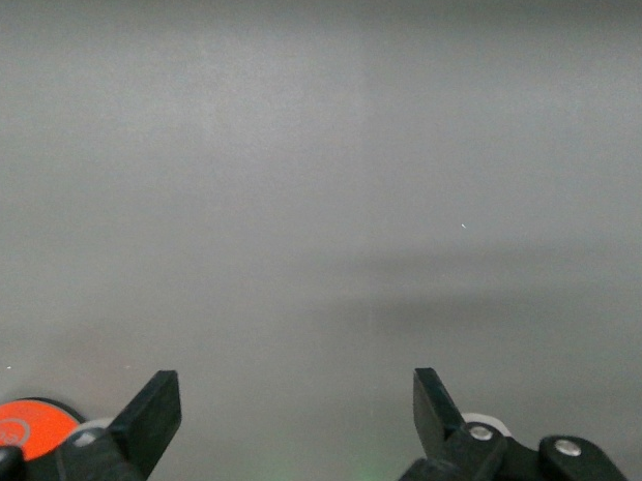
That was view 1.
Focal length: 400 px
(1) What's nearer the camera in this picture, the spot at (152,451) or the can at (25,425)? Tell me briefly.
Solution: The spot at (152,451) sits closer.
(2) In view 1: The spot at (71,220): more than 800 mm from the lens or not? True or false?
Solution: false
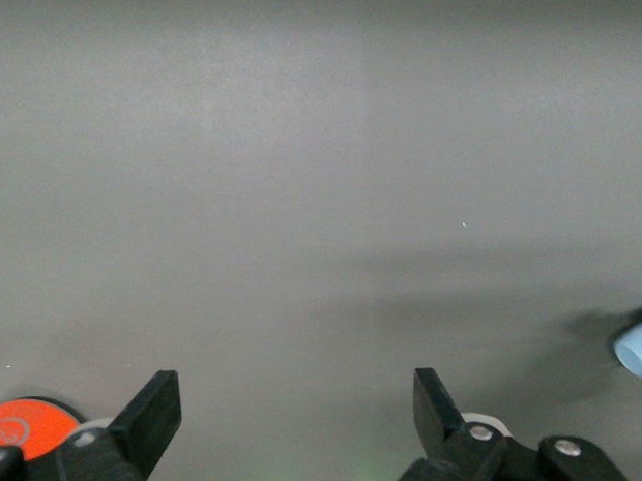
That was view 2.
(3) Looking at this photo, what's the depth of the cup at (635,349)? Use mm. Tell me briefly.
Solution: Depth: 562 mm.
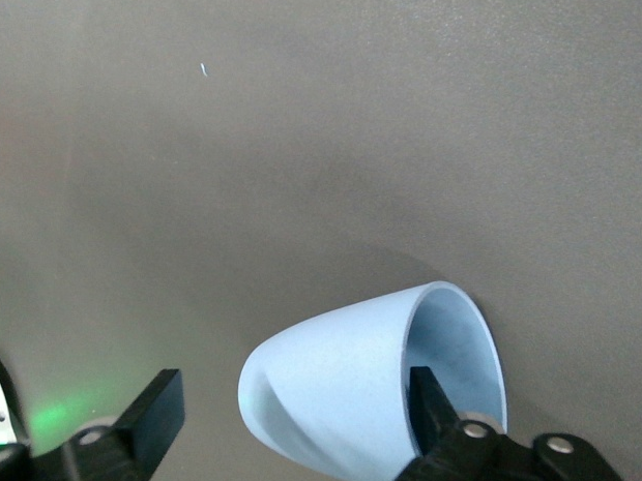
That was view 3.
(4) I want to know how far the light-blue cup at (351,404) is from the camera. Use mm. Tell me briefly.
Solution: Estimated at 137 mm.
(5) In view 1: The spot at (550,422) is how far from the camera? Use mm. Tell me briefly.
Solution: Looks like 630 mm.
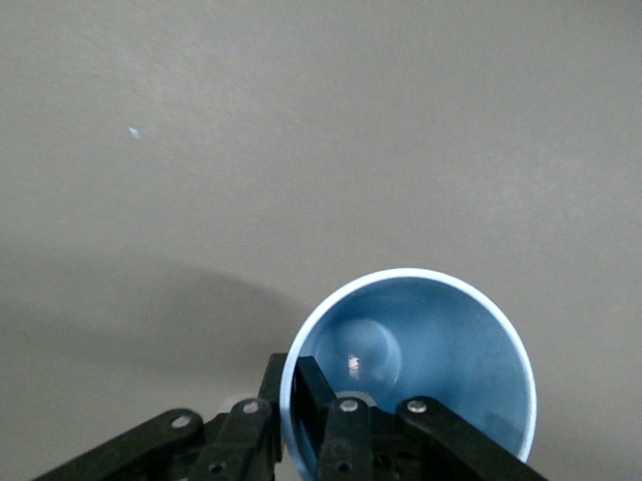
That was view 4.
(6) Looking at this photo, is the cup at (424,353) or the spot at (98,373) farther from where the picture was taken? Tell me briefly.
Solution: My answer is the spot at (98,373).
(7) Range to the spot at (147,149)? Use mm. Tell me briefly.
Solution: Maybe 271 mm.
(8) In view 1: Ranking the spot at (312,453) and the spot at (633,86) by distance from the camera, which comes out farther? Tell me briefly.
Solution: My answer is the spot at (312,453).
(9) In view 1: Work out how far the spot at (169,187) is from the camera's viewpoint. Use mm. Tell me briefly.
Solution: 558 mm or so.
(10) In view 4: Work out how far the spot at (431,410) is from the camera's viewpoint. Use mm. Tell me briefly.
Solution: I'd say 111 mm.
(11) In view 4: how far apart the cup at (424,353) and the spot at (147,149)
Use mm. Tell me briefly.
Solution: It's about 218 mm.
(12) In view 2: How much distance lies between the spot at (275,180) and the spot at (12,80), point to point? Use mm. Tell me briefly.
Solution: Best guess: 367 mm.
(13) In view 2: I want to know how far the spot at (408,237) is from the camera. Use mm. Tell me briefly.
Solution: Approximately 570 mm.
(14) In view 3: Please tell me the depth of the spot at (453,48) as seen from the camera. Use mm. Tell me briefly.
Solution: Around 168 mm.
